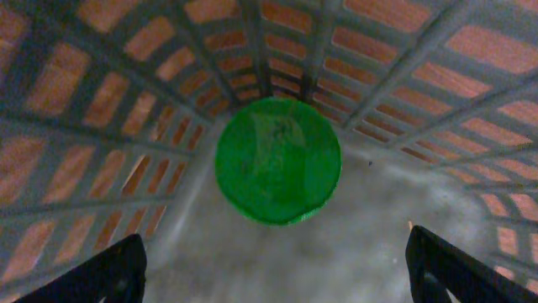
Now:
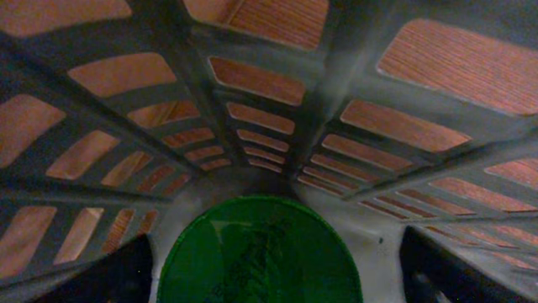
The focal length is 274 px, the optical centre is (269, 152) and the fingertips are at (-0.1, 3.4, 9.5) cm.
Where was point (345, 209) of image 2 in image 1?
[344, 137]
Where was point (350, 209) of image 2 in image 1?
[348, 137]
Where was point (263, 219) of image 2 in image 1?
[283, 112]
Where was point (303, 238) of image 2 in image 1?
[311, 122]
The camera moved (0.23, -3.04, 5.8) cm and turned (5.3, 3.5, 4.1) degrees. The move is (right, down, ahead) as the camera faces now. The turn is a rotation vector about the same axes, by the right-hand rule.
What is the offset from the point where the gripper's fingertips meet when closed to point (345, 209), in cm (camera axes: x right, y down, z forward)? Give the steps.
In image 1: (344, 137)
Lens distortion: small
Corrected for the turn = (344, 137) rotated by (-5.3, -3.5, -4.1) degrees = (326, 158)
Disparity in y = 158 - 209 = -51 px
Pixels from centre = 158 - 152 = 6 px
Depth = (focal length * move down - pixels from centre * move ahead) / disparity = (274 * (-3.04) - 6 * 5.8) / (-51) = (-832.96 - 34.8) / (-51) = -867.76 / (-51) = 17.0 cm
Right of the camera = (x - centre x) * depth / focal length = (345 - 269) * 17.0 / 274 = 4.7 cm
Down from the camera = (y - centre y) * depth / focal length = (209 - 152) * 17.0 / 274 = 3.5 cm
Offset = (right, down, depth) - fingertips = (4.7, 3.5, 17.0) - (-0.1, 3.4, 9.5) = (4.8, 0.1, 7.5) cm
Would closing now pinch that exact spot? no
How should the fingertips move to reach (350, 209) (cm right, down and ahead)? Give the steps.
In image 1: (348, 137)
Lens distortion: small
Corrected for the turn = (348, 137) rotated by (-5.3, -3.5, -4.1) degrees = (330, 157)
Disparity in y = 157 - 209 = -52 px
Pixels from centre = 157 - 152 = 5 px
Depth = (focal length * move down - pixels from centre * move ahead) / disparity = (274 * (-3.04) - 5 * 5.8) / (-52) = (-832.96 - 29) / (-52) = -861.96 / (-52) = 16.6 cm
Right of the camera = (x - centre x) * depth / focal length = (350 - 269) * 16.6 / 274 = 4.9 cm
Down from the camera = (y - centre y) * depth / focal length = (209 - 152) * 16.6 / 274 = 3.5 cm
Offset = (right, down, depth) - fingertips = (4.9, 3.5, 16.6) - (-0.1, 3.4, 9.5) = (5.0, 0.1, 7.1) cm
Would closing now pinch that exact spot? no
